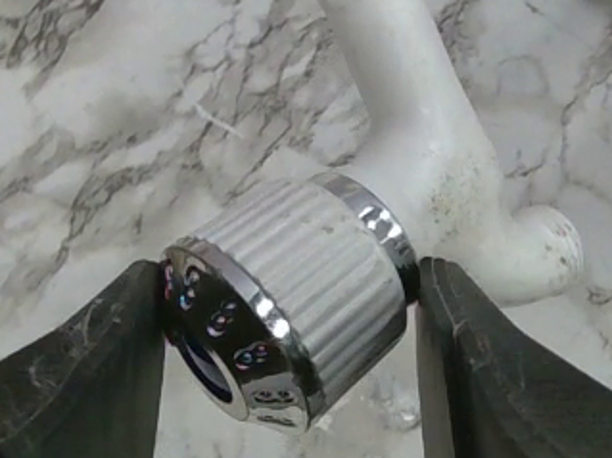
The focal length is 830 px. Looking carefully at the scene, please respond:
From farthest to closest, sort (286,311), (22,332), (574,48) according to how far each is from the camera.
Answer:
(574,48)
(22,332)
(286,311)

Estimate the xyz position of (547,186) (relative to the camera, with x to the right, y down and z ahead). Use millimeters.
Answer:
(118, -21, 398)

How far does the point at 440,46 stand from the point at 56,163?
0.736ft

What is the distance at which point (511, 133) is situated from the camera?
39.9 cm

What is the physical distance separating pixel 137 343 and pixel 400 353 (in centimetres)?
25.3

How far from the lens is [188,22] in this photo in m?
0.364

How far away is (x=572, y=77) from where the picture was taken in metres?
0.416

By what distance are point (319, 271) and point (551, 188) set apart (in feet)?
0.965

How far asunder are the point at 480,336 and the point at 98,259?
0.250 metres

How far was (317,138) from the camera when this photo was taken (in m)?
0.370

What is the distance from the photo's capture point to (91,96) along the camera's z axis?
34.6 centimetres

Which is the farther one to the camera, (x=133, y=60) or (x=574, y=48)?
(x=574, y=48)

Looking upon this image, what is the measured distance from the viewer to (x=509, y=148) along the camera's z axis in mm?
396

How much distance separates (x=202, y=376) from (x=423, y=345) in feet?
0.119

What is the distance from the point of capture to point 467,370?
9.8 cm

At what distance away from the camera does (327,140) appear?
0.371 metres

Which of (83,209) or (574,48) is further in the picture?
(574,48)

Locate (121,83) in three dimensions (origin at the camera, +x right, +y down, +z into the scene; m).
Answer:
(-0.077, -0.062, 0.351)

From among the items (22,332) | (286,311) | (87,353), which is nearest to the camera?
(87,353)

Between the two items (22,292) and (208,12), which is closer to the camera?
(22,292)

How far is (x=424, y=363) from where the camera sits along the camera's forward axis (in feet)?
0.445

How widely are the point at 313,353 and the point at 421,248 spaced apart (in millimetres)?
30

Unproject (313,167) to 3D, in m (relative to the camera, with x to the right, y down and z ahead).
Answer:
(0.004, -0.028, 0.366)
